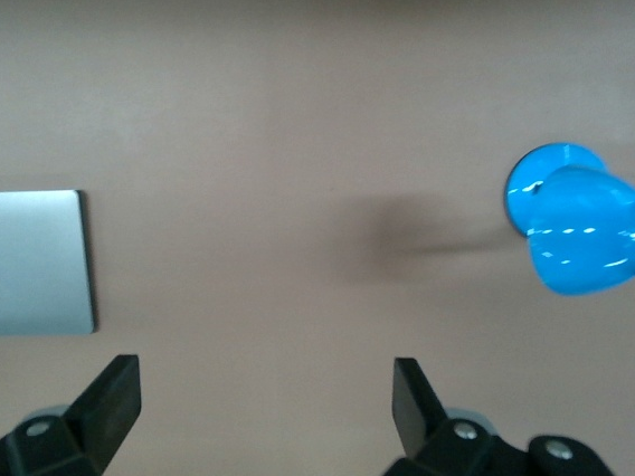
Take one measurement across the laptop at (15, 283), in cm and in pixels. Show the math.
Actual span ≈ 20.9 cm
Endpoints: (14, 192), (16, 334)
Apparent span = √((16 − 14)² + (334 − 192)²) = 142 px
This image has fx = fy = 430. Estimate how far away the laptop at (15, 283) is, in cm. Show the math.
Distance = focal length × actual span ÷ apparent span = 430 × 20.9 ÷ 142 = 63.3 cm
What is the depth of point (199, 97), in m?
0.591
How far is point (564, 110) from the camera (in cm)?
58.4
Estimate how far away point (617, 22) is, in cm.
57.0
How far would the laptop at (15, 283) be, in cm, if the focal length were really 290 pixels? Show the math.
Distance = focal length × actual span ÷ apparent span = 290 × 20.9 ÷ 142 = 42.7 cm
